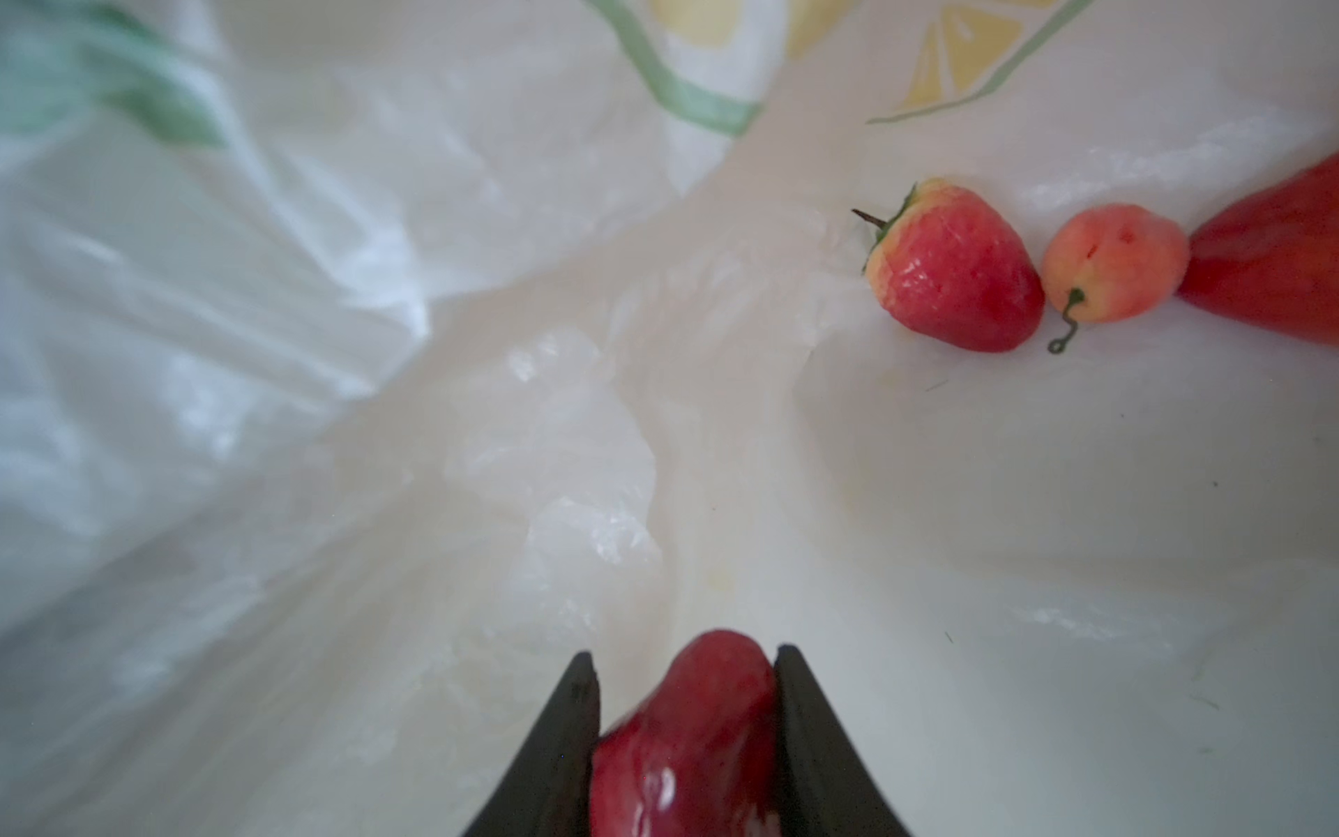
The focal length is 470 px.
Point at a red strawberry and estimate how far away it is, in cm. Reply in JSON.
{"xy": [685, 762], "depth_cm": 6.8}
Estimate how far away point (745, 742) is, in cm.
7.2
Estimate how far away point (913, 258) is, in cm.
19.0
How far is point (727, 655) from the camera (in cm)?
8.3
